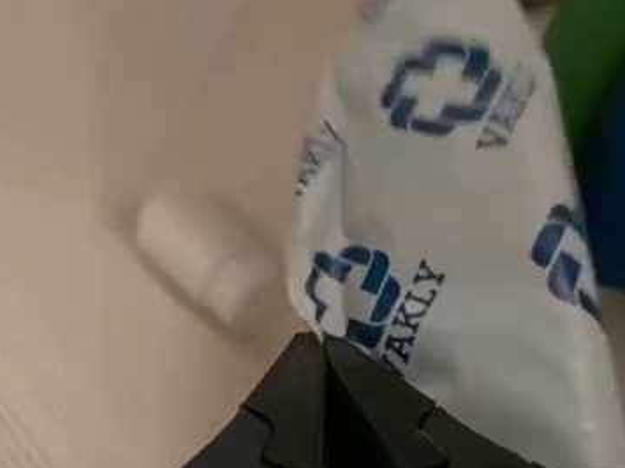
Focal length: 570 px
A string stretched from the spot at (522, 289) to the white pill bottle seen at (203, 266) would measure 18.2 cm.
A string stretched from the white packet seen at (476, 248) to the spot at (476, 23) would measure 5.2 cm.
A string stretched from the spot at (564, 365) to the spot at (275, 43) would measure 24.7 cm.
